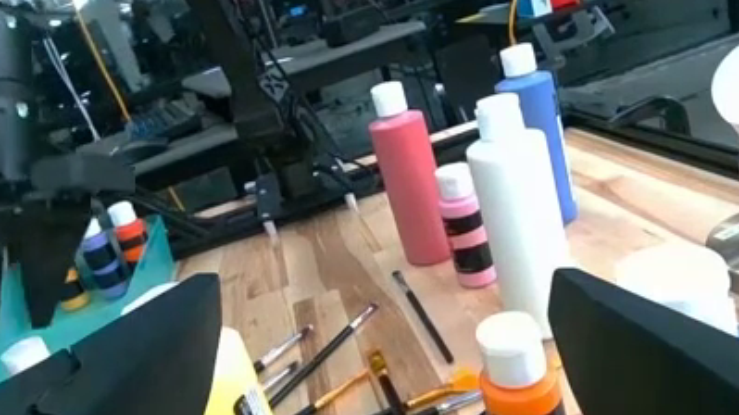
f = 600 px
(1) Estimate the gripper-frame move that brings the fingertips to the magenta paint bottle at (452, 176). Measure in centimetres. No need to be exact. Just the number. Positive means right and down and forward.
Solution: +7, +10, +34
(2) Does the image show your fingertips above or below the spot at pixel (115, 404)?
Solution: above
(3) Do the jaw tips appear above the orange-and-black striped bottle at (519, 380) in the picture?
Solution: yes
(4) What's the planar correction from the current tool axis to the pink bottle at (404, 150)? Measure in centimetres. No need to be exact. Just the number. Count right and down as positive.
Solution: +4, +9
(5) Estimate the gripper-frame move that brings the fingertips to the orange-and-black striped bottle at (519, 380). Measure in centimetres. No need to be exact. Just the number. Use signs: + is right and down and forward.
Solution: +6, +11, +11
